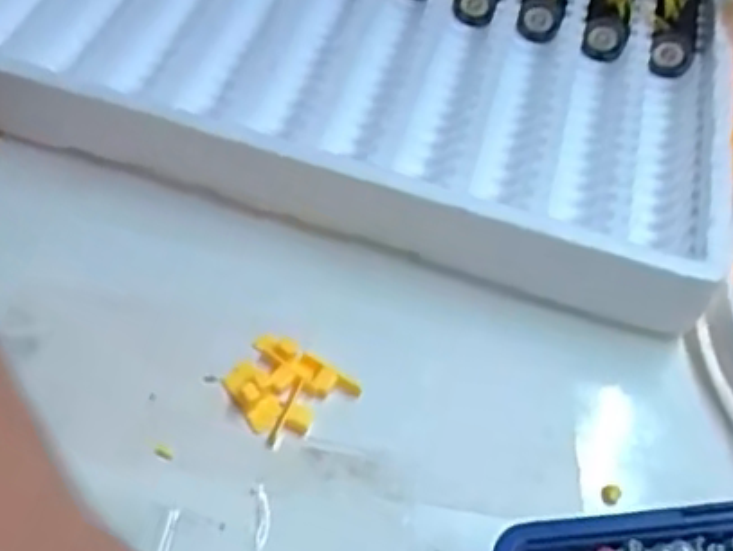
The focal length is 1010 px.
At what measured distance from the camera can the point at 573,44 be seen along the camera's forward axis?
481 mm

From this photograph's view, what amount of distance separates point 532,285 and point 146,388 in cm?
15.4

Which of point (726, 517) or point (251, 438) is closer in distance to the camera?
point (726, 517)

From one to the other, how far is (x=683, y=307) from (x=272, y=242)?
0.530ft

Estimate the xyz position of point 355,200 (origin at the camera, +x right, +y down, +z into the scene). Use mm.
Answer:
(-4, -29, 391)

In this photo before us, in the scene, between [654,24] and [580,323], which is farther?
[654,24]

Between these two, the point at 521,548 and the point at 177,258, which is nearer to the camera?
the point at 521,548

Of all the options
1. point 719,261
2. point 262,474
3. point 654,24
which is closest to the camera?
point 262,474

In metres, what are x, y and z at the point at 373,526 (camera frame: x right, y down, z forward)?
(0.002, 0.084, 0.343)

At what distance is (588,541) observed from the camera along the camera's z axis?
0.301 metres

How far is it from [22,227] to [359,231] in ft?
0.442

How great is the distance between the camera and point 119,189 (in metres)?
0.415

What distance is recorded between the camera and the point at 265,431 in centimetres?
35.8

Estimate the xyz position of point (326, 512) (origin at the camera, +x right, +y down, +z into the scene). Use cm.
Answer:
(-1.4, 7.9, 34.4)

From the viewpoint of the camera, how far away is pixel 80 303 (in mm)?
378

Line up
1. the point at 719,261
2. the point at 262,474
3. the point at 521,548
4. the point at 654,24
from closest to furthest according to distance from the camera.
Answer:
the point at 521,548 < the point at 262,474 < the point at 719,261 < the point at 654,24

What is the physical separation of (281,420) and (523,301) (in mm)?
114

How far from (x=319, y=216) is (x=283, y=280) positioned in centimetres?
2.9

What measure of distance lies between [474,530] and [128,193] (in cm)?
19.3

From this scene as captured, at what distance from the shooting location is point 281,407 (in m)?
0.360

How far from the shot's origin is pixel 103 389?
363 millimetres

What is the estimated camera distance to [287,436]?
35.7 cm

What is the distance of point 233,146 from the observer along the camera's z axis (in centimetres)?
38.1
